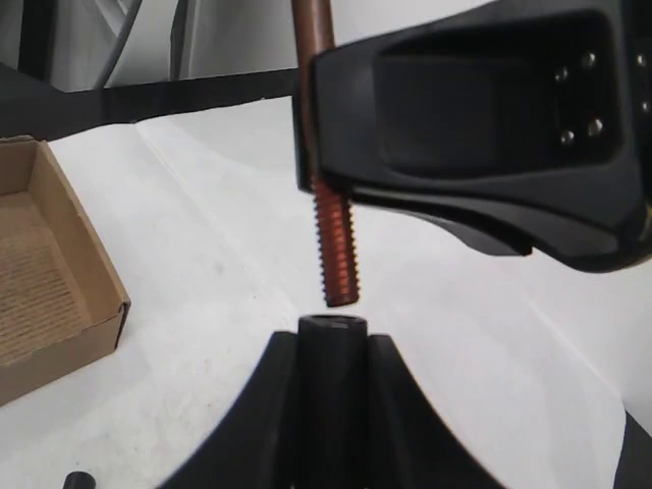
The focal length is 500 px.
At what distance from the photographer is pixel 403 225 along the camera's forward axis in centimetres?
57.0

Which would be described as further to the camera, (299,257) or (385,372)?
(299,257)

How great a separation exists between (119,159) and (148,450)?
26.1cm

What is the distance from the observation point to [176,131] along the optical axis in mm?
518

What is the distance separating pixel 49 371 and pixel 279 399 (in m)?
0.251

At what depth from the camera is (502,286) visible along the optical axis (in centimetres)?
56.5

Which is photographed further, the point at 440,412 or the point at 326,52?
the point at 440,412

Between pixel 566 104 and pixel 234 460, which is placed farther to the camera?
pixel 566 104

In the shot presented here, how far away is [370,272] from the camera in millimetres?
482

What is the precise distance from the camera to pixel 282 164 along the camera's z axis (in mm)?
558

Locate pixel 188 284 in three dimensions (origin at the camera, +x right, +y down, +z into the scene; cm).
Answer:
(-10.5, 4.7, 38.3)

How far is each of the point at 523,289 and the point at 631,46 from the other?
50.9 centimetres

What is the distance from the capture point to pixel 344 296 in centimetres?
10.4

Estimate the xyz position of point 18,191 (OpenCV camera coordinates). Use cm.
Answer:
(-23.1, -2.4, 38.1)

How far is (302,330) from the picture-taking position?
0.110 meters

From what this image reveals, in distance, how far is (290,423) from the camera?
9.8cm

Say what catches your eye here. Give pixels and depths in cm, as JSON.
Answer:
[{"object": "black sleeve", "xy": [332, 341], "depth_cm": 10.3}]

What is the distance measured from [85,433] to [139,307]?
0.091 m
